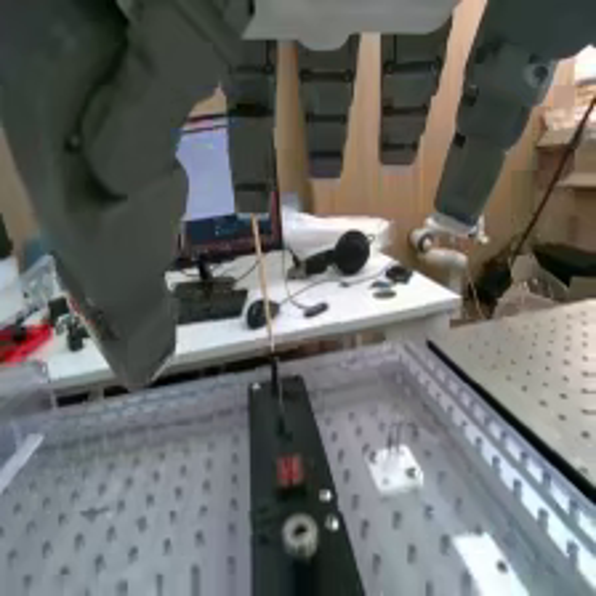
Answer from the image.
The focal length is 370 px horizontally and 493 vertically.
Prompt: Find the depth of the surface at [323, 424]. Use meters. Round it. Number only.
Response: 0.38

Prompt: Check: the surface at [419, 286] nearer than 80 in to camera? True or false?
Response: true

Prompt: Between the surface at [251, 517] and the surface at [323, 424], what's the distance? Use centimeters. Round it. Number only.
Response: 12

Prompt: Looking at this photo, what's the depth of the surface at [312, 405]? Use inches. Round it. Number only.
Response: 16

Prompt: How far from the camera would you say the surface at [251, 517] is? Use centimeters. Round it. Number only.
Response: 27

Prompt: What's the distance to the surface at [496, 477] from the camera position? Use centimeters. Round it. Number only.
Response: 29

